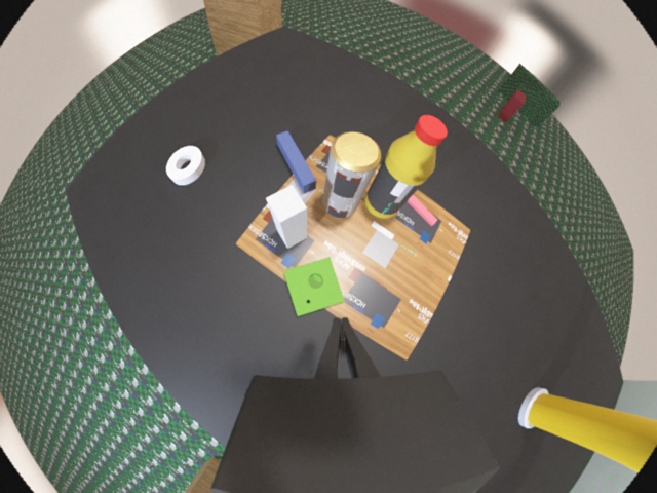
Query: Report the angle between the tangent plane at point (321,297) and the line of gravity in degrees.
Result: Approximately 90 degrees
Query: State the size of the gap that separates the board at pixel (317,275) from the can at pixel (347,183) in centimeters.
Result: Approximately 6.1 centimeters
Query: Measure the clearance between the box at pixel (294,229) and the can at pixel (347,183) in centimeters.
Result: Approximately 4.5 centimeters
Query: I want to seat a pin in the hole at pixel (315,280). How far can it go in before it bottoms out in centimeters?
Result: Approximately 0.6 centimeters
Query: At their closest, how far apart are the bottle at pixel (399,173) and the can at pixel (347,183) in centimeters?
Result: Approximately 1.3 centimeters
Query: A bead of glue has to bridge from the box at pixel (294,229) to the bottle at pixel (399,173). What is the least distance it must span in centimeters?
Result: Approximately 10.4 centimeters
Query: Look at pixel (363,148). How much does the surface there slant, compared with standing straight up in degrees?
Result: Approximately 90 degrees
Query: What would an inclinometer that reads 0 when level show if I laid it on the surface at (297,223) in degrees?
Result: Approximately 90 degrees
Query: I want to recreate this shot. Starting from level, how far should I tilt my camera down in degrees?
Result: Approximately 75 degrees
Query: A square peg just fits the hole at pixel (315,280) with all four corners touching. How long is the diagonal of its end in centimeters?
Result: Approximately 2.0 centimeters
